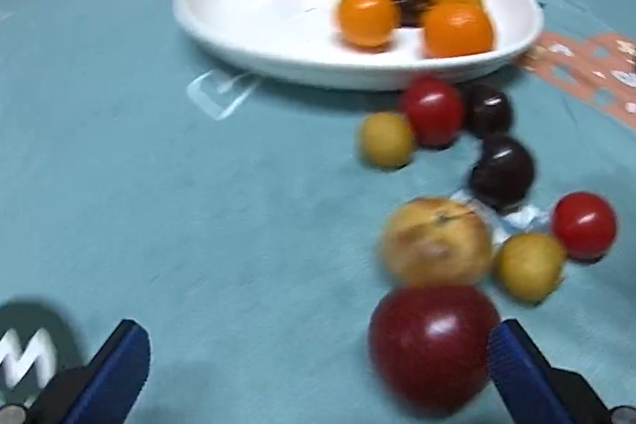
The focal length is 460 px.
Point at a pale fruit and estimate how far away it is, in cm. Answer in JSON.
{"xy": [435, 243], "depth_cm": 15.1}
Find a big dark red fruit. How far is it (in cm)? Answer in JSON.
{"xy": [427, 338], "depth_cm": 12.0}
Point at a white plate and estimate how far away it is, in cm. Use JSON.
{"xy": [256, 19], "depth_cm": 31.7}
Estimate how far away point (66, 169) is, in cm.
21.4
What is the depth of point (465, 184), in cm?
20.2
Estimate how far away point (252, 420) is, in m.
0.133
